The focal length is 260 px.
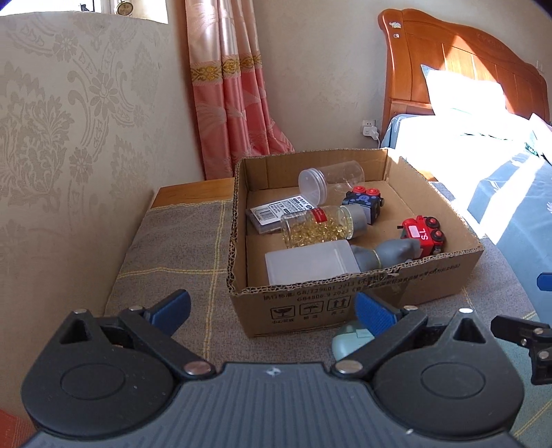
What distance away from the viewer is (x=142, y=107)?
0.41m

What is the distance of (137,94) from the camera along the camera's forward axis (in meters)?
0.38

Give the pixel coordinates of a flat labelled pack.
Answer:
(279, 213)

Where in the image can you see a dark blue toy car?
(364, 203)

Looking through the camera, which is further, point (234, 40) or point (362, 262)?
point (234, 40)

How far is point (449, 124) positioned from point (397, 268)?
1273mm

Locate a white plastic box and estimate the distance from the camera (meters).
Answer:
(307, 263), 0.230 meters

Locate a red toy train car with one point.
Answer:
(422, 236)

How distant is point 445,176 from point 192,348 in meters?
0.99

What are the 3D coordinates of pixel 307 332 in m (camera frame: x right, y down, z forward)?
(0.034, 0.099, 0.236)

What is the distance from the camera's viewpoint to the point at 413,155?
1024 millimetres

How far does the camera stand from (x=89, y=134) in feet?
0.83

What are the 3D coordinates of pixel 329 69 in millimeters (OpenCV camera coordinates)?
(304, -868, 1161)

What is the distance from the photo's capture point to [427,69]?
0.97 metres

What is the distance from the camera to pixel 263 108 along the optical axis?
100.2 centimetres

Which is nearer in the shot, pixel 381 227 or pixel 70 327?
pixel 70 327

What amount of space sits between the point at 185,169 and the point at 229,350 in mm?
590

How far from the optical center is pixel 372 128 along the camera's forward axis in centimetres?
136.9

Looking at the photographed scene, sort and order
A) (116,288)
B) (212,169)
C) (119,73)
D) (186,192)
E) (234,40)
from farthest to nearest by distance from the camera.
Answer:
(212,169) > (234,40) > (186,192) > (119,73) > (116,288)

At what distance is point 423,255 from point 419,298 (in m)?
0.06

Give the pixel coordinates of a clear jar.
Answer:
(331, 181)

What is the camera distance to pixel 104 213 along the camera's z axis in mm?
294

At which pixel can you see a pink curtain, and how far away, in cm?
(234, 96), 74.1 cm
